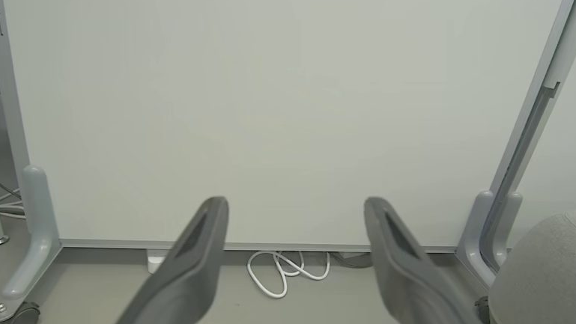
**Question:** depth of the surface at (120, 202)
**Answer:** 75.6 centimeters

**Question:** More than 100 centimeters between the camera and the surface at (249, 173)? Write 1 for yes and 0 for no.
**Answer:** 0

**Question:** In this image, is the surface at (531, 93) over 58 centimeters away from the camera? Write 1 for yes and 0 for no.
**Answer:** 1

**Question:** Tell which is farther away: the surface at (462, 316) or the surface at (142, 227).
**Answer:** the surface at (142, 227)

**Question:** What's the depth of the surface at (506, 104) in this frame?
**Answer:** 74.1 centimeters

